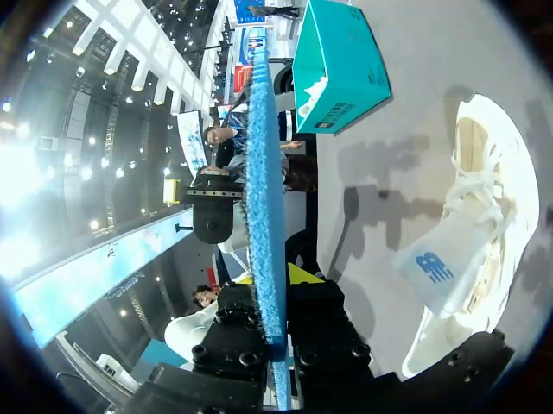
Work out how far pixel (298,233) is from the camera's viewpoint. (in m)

That's 2.642 meters.

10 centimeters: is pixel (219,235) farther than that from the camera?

yes

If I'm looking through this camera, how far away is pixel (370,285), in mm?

389 millimeters from the camera.

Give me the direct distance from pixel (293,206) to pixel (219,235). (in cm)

Close to 239.6 centimeters.

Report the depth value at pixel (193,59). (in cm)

It's 558.2 centimeters away.

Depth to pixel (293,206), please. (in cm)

That's 264.4 centimeters.

